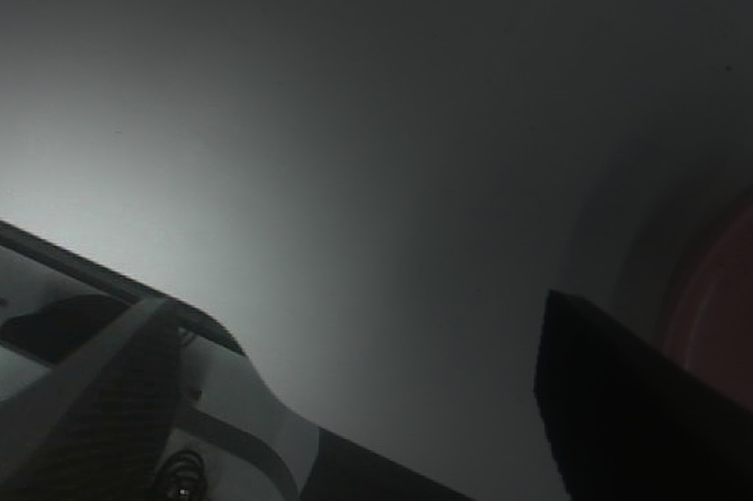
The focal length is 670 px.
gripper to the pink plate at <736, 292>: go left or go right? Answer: right
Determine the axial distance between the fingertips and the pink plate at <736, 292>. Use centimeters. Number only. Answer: 13.2
